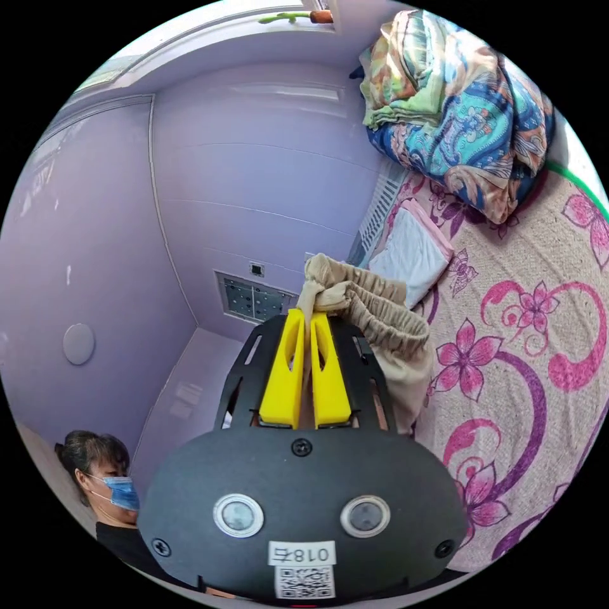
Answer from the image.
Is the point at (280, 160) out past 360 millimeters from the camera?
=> Yes.
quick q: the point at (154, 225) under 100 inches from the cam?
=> Yes.
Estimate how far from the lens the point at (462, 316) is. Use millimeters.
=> Approx. 199 millimeters.
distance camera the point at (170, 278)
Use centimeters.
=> Approx. 170.1 centimeters.
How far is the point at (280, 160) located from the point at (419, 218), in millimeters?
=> Approx. 949 millimeters.
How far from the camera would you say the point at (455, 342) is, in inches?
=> Approx. 7.9 inches.
